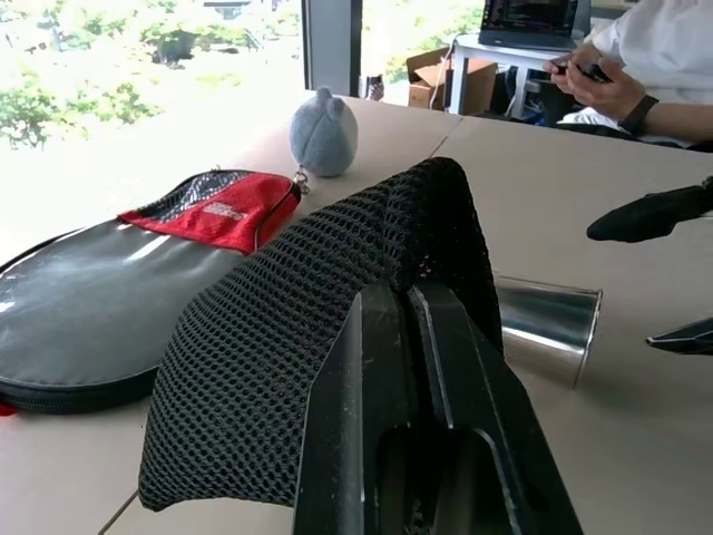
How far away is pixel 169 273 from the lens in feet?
1.019

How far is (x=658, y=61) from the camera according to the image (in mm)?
842

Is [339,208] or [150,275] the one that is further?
[150,275]

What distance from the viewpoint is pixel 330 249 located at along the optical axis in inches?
4.75

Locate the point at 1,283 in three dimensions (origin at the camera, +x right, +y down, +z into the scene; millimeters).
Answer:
(-250, 9, 305)

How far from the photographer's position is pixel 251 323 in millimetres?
136

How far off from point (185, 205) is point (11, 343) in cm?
16.8

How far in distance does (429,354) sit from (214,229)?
1.014 ft

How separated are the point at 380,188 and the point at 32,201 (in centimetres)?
45.8

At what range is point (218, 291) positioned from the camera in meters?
0.155

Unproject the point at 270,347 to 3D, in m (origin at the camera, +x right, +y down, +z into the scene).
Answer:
(-0.025, 0.022, 0.125)

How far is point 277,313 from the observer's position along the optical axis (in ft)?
0.419

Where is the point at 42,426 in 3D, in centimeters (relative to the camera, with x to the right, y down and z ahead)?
(-16.8, 8.3, 23.2)

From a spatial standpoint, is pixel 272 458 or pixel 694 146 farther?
pixel 694 146

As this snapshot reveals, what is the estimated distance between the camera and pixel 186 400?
0.142 meters

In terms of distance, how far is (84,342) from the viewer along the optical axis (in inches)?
10.18

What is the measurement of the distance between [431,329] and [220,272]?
0.844ft

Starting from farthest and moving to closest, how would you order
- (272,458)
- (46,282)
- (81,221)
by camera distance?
1. (81,221)
2. (46,282)
3. (272,458)

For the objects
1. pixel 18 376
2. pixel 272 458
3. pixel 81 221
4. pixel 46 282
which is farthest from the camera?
pixel 81 221

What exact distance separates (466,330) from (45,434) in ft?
0.820

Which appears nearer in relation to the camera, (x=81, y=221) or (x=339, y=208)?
(x=339, y=208)

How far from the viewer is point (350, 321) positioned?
0.254 ft

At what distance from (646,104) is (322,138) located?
0.679m
